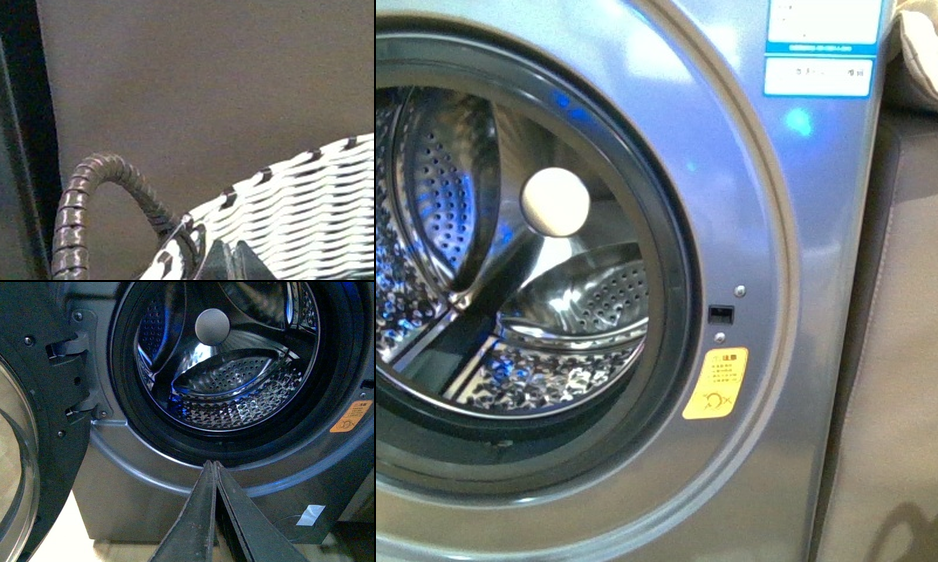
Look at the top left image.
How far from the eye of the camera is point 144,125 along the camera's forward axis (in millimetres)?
367

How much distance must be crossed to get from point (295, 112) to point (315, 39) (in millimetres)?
54

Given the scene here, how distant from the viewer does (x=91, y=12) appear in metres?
0.33

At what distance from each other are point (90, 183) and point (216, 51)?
179 millimetres

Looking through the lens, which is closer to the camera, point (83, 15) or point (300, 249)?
point (83, 15)

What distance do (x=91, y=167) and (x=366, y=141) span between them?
23.3 centimetres

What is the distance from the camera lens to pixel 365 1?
0.32 metres

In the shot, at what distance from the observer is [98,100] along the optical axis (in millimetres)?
358

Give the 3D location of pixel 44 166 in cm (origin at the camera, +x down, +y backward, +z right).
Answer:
(2.0, -39.9, -10.9)

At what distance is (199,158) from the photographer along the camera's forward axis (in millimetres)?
379

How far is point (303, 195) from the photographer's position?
1.144 ft

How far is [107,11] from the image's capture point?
0.33 m

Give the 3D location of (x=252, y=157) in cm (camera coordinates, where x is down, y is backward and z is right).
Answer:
(1.2, -37.9, 4.7)

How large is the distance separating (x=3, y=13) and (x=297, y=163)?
0.683 ft

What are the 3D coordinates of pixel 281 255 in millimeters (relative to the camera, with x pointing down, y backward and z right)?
(80, -364, 65)

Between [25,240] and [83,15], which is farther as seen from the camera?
[25,240]

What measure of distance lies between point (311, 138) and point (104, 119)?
0.15 metres

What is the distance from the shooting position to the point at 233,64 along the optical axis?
34.2cm

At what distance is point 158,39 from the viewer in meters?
0.33

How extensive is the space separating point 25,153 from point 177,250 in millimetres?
177

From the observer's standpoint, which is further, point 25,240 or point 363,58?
point 25,240
